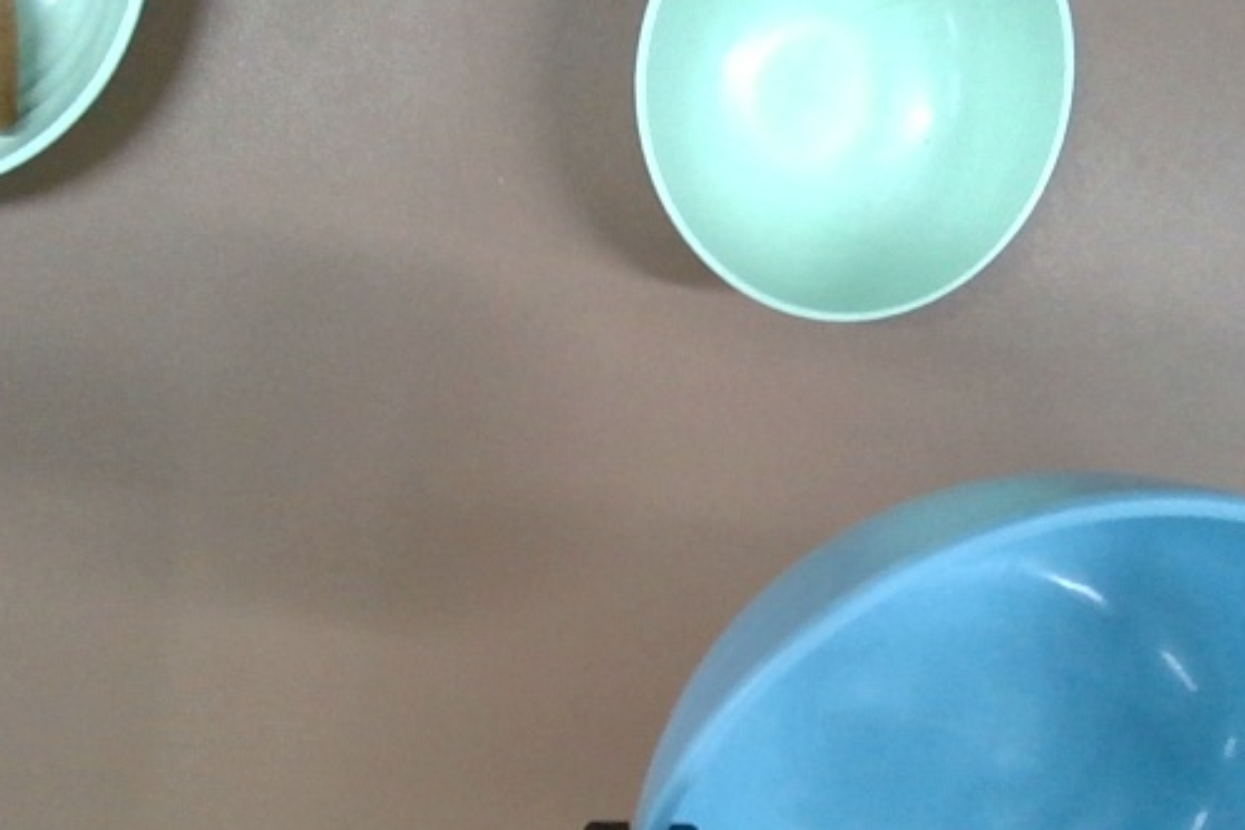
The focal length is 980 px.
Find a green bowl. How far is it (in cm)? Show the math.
Position in the image: (856, 94)
Endpoints: (640, 125), (1065, 125)
Apparent size = 1065 - 640 = 425 px
Physical size: about 13.3 cm
Distance = focal length * physical size / apparent size = 980 * 13.3 / 425 = 30.7 cm
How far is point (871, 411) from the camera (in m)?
0.387
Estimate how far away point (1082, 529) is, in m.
0.172
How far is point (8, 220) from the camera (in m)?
0.322
